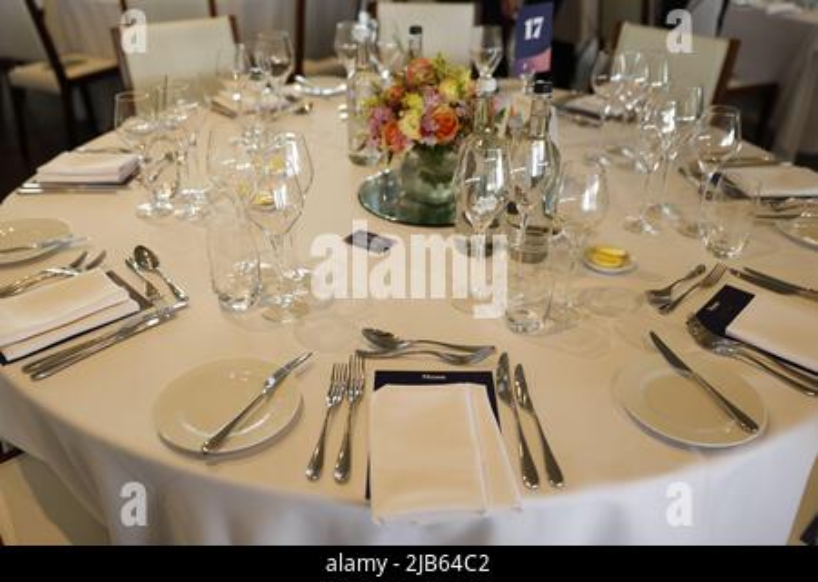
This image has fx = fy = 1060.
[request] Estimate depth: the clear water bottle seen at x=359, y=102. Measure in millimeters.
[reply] 1831 millimeters
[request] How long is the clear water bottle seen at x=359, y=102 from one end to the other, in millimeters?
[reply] 247 millimeters
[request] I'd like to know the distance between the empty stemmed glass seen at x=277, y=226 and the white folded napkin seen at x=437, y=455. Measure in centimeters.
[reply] 45 centimeters
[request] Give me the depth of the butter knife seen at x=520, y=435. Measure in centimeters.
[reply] 117 centimeters
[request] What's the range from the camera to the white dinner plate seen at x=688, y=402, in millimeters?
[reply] 1214 millimeters
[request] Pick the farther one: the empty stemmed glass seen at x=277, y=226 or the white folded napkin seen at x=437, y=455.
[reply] the empty stemmed glass
